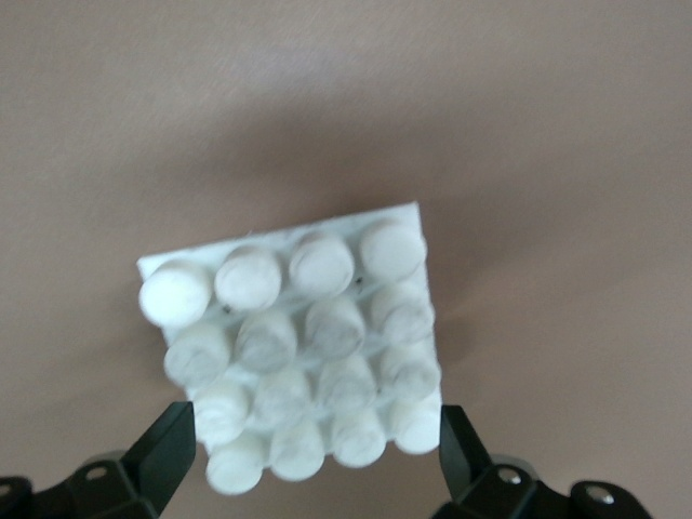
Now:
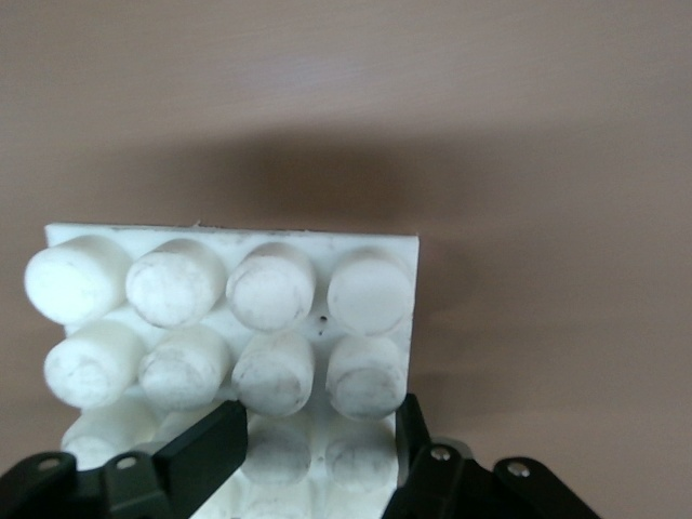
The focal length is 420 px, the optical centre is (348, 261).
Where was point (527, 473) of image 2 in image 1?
on the gripper
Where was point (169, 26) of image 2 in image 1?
out of view
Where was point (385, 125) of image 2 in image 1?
[100, 289]
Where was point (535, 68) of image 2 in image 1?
[183, 225]
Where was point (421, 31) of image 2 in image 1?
[94, 228]
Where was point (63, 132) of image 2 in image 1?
out of view
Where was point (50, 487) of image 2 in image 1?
on the gripper
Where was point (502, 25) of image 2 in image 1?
[146, 208]
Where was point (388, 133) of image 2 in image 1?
[105, 293]
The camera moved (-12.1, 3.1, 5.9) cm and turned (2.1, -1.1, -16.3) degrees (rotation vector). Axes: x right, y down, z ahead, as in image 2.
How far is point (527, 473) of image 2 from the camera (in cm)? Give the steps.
Match in image 1: it moves with the camera, so can't triangulate
Depth by eye ≈ 10.2 cm
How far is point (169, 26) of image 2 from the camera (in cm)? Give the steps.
Match in image 1: out of view, so can't triangulate
Depth by eye ≈ 12.3 cm
